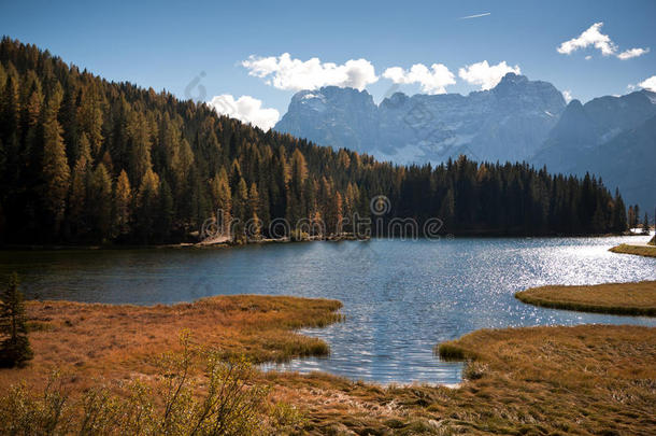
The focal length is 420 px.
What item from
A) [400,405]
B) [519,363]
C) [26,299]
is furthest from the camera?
[26,299]

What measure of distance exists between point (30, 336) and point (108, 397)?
22096mm

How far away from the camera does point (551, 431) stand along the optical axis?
15.1m

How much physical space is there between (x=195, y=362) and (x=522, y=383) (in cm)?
1758

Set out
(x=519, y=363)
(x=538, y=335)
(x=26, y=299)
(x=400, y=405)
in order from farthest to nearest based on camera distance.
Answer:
(x=26, y=299) > (x=538, y=335) > (x=519, y=363) > (x=400, y=405)

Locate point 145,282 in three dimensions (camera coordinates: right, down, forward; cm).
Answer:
(-2515, 890, 5731)

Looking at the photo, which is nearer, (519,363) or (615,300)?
(519,363)

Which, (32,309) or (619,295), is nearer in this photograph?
(32,309)

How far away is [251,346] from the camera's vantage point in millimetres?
28703

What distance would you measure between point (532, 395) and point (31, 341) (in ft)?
91.9

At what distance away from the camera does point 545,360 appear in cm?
2556

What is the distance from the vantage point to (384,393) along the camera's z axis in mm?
20125

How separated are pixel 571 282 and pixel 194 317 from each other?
54695 mm

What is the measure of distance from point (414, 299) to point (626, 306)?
69.8ft

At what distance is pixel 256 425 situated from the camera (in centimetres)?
955

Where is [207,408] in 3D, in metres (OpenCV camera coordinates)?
(-2.63, 4.15, 9.05)

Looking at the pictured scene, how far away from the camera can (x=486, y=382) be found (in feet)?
70.1

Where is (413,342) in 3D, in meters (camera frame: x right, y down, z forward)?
(6.44, 9.40, 31.31)

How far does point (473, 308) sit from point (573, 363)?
1965cm

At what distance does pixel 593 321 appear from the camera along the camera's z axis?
128 feet

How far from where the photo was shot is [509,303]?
156ft

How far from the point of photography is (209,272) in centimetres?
6931
